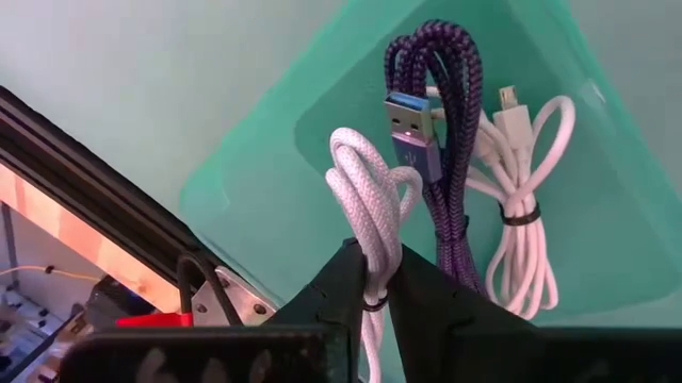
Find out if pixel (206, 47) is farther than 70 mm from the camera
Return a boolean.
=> True
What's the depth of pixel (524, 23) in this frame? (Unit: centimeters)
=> Maybe 11.1 cm.
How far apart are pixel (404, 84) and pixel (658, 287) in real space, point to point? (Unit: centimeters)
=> I get 14.6 cm.
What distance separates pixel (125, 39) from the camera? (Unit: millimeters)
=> Looks like 166 mm.
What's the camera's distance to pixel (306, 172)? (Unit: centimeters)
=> Its depth is about 17.6 cm.
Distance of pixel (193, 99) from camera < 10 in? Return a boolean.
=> True
